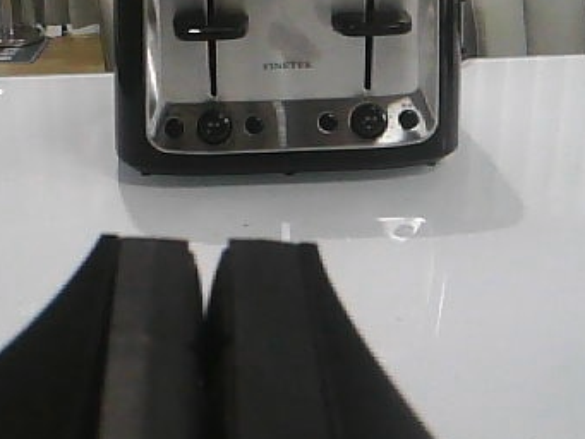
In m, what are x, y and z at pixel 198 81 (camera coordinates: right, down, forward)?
(-0.069, -0.101, 0.608)

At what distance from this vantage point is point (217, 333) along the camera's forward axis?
0.323 ft

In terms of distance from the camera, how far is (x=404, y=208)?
61.2 centimetres

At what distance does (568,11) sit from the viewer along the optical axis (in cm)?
141.6

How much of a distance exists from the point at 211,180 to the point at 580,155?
0.30 meters

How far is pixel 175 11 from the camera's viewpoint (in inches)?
22.92

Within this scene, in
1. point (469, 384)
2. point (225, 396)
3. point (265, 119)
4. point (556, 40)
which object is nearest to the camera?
point (225, 396)

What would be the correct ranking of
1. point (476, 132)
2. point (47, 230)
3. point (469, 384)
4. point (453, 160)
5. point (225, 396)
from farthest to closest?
point (476, 132)
point (453, 160)
point (47, 230)
point (469, 384)
point (225, 396)

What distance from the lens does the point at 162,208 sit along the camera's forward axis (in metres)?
0.61

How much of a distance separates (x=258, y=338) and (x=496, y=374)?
36.8cm

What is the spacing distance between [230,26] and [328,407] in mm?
524

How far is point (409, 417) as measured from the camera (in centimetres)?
8.6

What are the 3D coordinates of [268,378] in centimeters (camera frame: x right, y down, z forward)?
(-0.3, 1.6, 8.8)

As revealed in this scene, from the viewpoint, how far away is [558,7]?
1.41 metres

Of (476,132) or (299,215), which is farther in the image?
(476,132)

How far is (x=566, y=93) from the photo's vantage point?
2.769 ft

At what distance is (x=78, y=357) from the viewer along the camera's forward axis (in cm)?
8.7

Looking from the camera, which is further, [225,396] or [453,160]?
[453,160]

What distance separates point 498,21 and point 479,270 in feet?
2.86

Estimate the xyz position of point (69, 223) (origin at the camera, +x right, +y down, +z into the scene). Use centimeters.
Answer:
(-15.7, 0.4, 58.5)

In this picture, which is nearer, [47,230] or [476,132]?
[47,230]

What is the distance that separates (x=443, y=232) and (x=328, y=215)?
7.8cm
